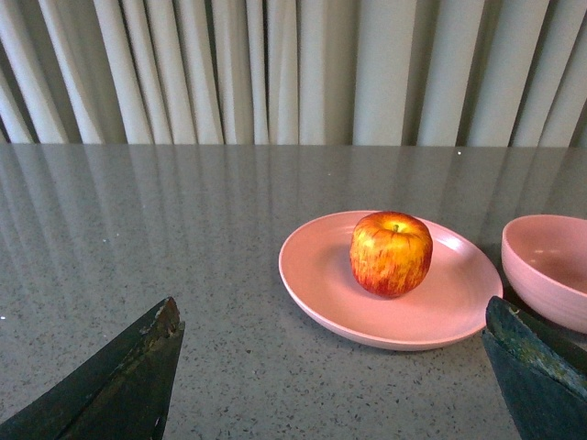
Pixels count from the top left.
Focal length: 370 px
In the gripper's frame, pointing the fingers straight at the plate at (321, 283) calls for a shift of 0.018 metres right and 0.147 metres down.
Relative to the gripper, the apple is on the right.
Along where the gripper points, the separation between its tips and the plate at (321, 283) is 0.189 metres.
